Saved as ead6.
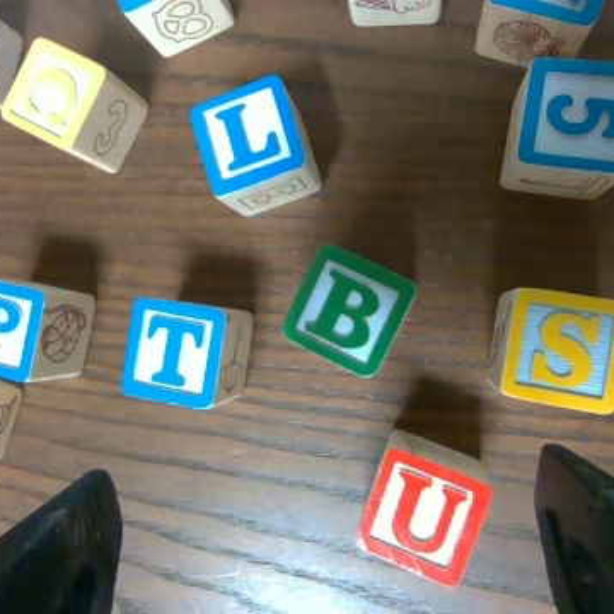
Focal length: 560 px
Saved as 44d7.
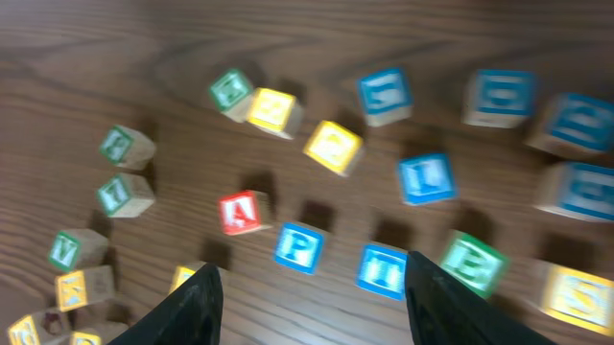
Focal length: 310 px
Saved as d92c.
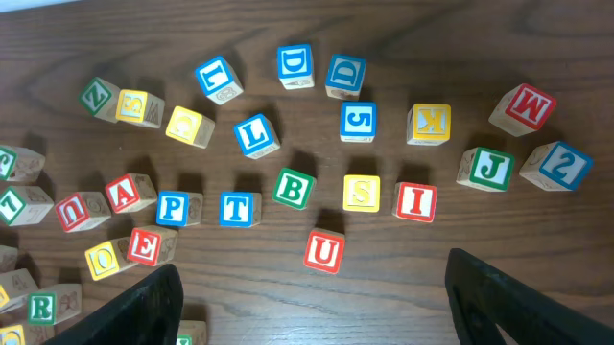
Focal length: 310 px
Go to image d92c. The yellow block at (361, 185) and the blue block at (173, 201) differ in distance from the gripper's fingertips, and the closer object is the yellow block.
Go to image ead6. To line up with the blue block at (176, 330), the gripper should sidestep left.
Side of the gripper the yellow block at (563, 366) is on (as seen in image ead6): right
